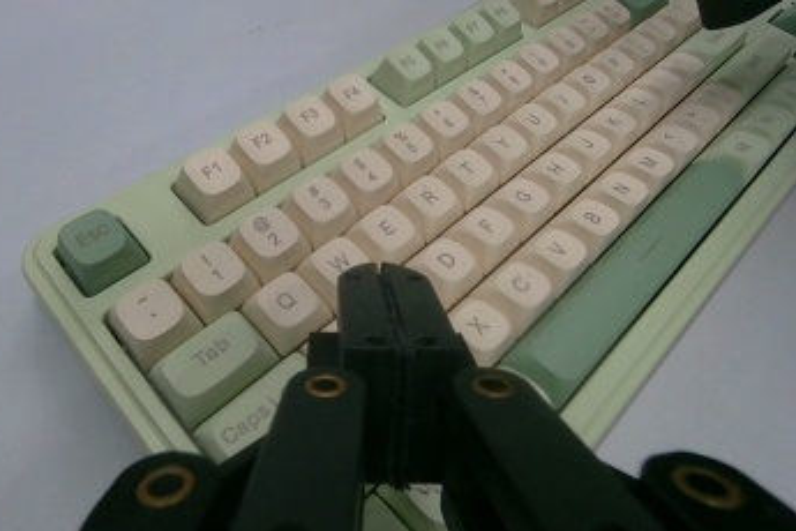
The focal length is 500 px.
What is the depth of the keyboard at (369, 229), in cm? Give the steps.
Actual size ≈ 23.7 cm
Edge pixels: (30, 245), (770, 212)
Size in the image = √((770 - 30)² + (245 - 212)²) = 741 px
Distance from the camera = focal length × actual size / size in the image = 500 × 23.7 / 741 = 16.0 cm
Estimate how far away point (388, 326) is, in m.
0.080
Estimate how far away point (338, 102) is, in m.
0.167
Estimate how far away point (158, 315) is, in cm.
12.3
